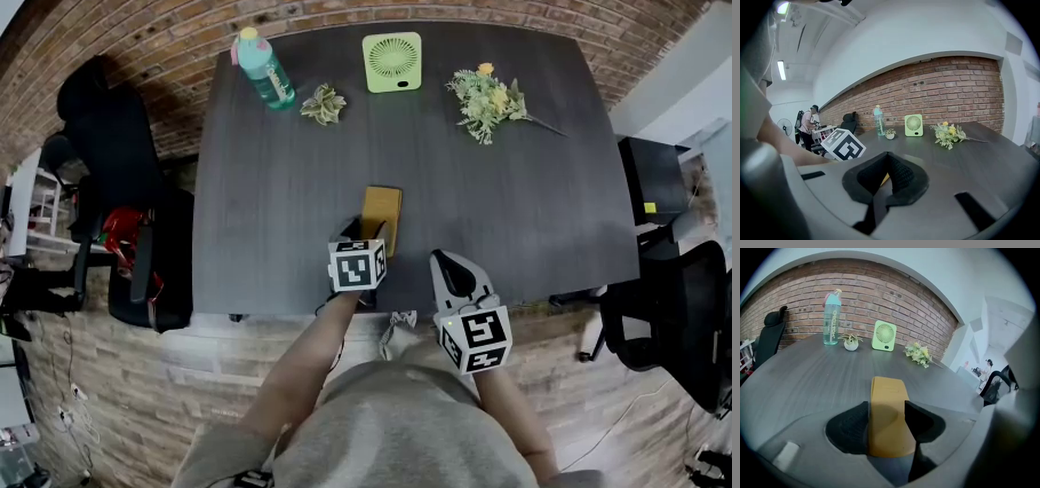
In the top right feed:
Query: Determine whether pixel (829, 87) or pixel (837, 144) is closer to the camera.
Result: pixel (837, 144)
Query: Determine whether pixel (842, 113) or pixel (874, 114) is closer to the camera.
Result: pixel (874, 114)
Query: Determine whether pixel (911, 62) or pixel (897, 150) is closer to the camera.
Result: pixel (897, 150)
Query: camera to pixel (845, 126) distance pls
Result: 1.07 m
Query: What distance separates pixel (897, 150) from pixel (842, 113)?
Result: 1.50 m
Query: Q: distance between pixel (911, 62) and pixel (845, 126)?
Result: 1.28 m
